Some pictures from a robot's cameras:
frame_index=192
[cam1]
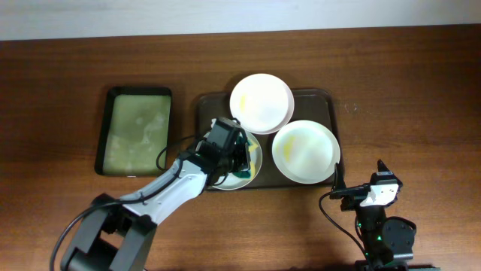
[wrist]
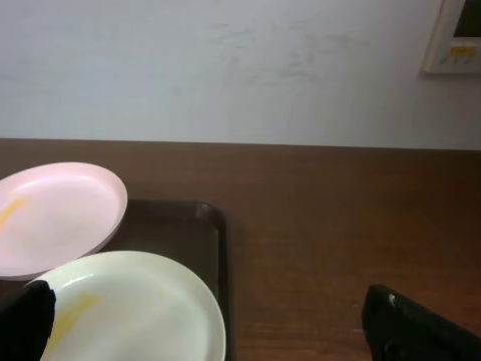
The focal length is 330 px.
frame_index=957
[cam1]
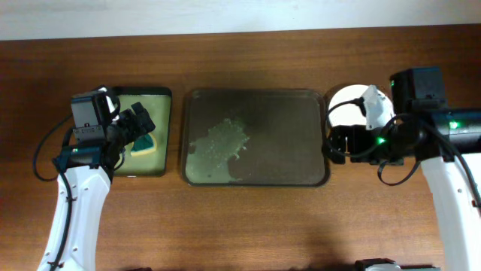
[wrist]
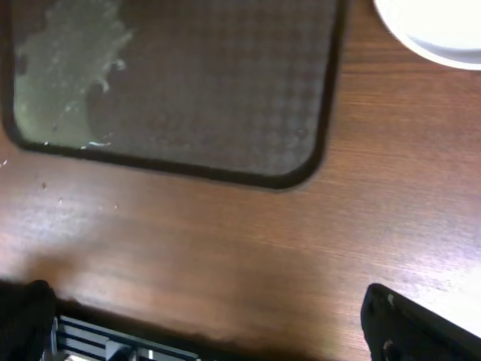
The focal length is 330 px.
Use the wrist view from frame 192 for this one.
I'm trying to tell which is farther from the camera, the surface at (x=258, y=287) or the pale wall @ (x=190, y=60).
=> The pale wall @ (x=190, y=60)
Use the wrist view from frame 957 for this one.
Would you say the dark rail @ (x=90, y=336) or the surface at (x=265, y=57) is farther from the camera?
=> The dark rail @ (x=90, y=336)
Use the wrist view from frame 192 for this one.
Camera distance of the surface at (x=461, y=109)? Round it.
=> 61 cm
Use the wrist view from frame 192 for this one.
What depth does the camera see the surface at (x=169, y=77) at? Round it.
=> 56 cm
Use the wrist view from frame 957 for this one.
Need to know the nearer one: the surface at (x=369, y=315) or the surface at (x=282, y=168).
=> The surface at (x=369, y=315)
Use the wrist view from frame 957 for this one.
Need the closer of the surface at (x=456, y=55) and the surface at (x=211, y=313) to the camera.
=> The surface at (x=456, y=55)
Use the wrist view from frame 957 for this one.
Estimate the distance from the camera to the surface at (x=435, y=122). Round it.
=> 30 cm
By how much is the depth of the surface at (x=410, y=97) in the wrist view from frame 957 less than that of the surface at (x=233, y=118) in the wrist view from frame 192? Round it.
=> 30 cm
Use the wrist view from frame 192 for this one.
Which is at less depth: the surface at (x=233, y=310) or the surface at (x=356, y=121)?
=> The surface at (x=233, y=310)
